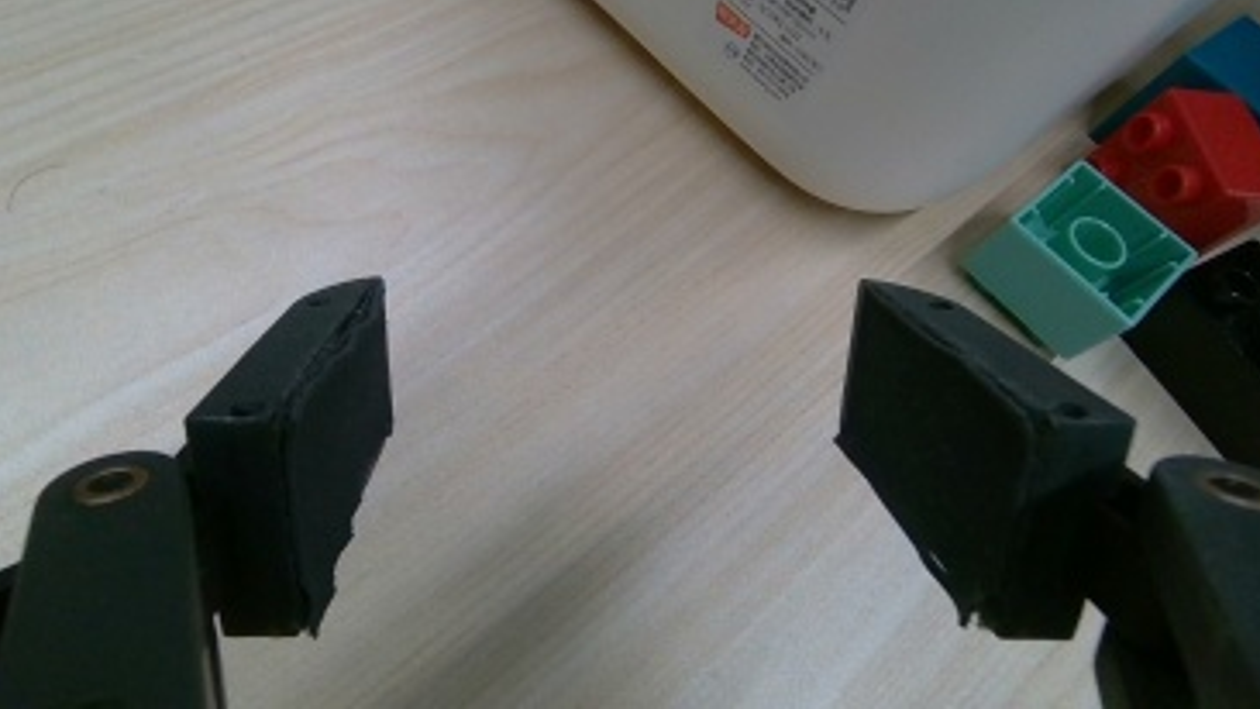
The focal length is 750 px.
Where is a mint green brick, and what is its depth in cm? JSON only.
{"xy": [1075, 266], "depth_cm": 16.2}
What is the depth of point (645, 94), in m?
0.194
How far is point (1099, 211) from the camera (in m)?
0.171
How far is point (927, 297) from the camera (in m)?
0.093
